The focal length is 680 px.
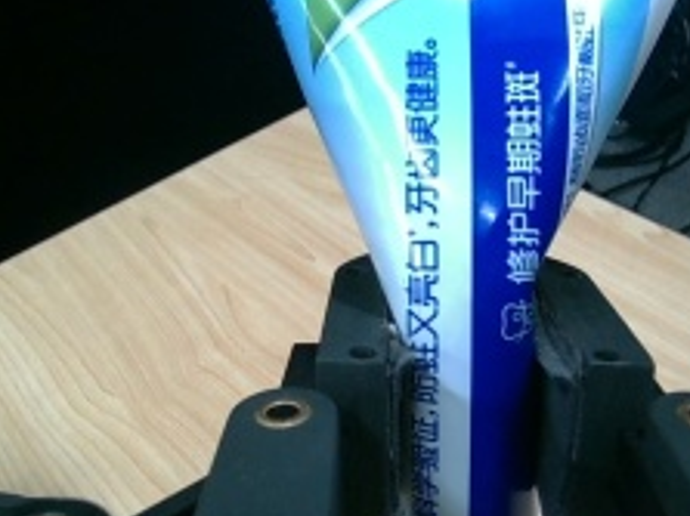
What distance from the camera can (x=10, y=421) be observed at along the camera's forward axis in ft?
1.300

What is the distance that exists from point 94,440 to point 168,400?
0.143 ft

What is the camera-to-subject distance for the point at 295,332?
0.410 metres

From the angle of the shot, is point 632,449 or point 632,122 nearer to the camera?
point 632,449

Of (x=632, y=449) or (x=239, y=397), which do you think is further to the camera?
(x=239, y=397)

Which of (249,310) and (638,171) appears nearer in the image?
(249,310)

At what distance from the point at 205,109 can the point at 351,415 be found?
769 mm

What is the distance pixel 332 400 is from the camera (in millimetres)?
73

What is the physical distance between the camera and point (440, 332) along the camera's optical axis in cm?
7.9

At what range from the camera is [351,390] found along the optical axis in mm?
75

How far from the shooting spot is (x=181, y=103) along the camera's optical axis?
785 mm

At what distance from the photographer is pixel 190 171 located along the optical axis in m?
0.574

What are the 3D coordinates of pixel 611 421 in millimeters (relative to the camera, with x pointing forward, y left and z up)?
(71, -29, -18)

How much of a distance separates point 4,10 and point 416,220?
0.698m

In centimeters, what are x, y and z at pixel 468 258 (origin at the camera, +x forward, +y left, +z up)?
(7.6, -1.4, 0.0)

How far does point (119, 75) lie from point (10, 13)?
0.367 feet

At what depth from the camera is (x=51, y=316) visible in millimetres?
459

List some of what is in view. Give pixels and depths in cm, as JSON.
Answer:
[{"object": "toothpaste tube", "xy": [474, 227], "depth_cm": 7.5}]
